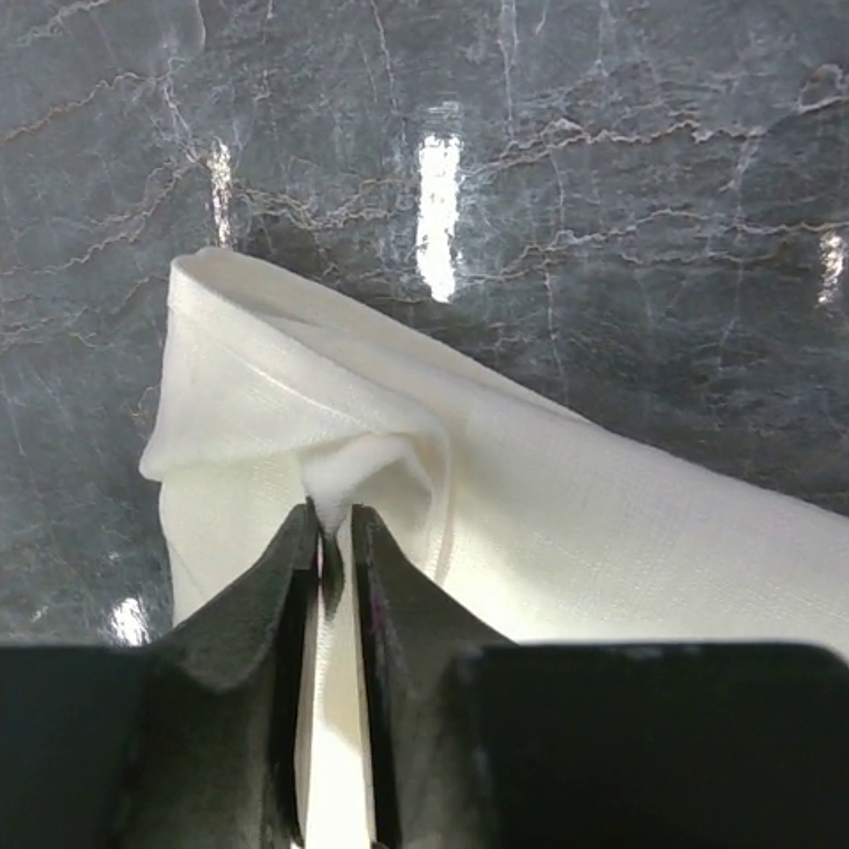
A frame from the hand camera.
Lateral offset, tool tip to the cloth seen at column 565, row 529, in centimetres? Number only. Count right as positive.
4.8
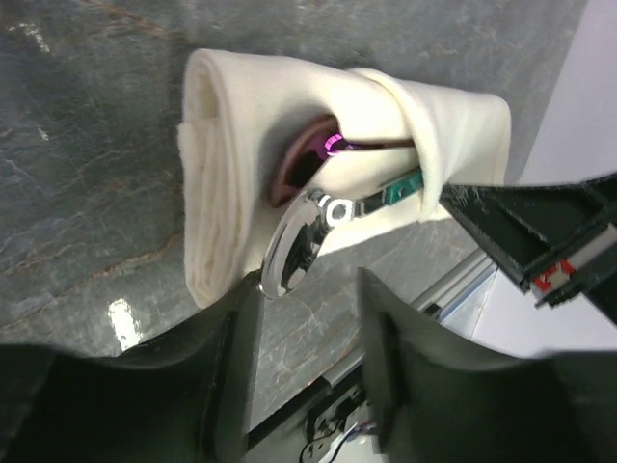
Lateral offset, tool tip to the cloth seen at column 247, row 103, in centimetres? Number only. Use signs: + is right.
-1.9
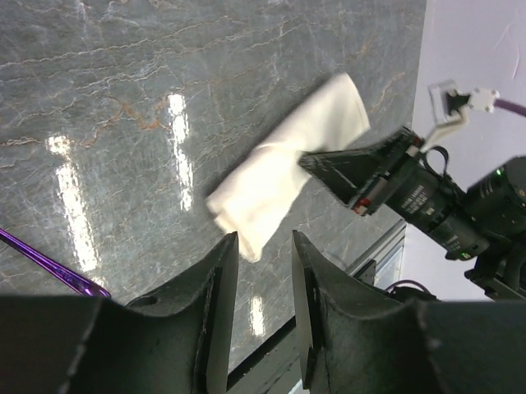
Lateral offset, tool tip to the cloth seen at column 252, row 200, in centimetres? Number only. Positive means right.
-1.3
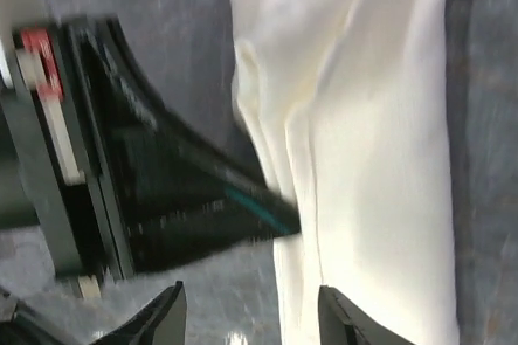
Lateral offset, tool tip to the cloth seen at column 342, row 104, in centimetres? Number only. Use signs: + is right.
3.7
